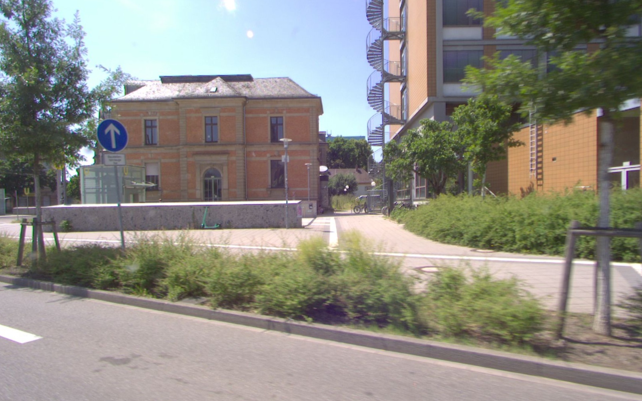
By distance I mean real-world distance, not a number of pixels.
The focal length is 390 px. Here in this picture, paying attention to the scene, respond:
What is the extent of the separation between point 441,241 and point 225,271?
28.2 ft

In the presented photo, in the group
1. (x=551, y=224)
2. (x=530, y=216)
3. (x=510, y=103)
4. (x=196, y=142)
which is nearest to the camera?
(x=510, y=103)

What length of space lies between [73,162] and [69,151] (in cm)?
39

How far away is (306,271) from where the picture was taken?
226 inches

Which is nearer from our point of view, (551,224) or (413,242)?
(551,224)

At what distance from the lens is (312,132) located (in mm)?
38166

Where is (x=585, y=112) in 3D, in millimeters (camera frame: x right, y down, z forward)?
(2640, -841, 3869)

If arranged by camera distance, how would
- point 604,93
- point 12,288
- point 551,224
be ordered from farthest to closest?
point 551,224 > point 12,288 > point 604,93

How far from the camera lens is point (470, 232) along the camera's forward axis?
1124cm

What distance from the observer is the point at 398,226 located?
20.0 metres

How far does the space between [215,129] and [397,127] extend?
19.9 meters

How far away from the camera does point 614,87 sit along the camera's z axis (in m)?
3.61

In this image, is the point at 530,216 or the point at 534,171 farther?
the point at 534,171

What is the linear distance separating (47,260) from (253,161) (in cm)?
3001

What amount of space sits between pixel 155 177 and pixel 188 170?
407cm

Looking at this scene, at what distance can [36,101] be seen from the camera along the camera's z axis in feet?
29.9

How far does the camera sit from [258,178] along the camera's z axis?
1511 inches

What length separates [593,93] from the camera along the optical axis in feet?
12.6

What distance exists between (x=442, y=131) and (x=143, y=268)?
20672mm

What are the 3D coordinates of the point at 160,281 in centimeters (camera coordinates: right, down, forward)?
(-261, 127, 644)

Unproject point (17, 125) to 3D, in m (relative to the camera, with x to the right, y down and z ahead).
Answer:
(-6.60, -1.55, 8.74)

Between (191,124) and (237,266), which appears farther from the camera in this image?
(191,124)

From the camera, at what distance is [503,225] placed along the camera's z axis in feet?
34.3
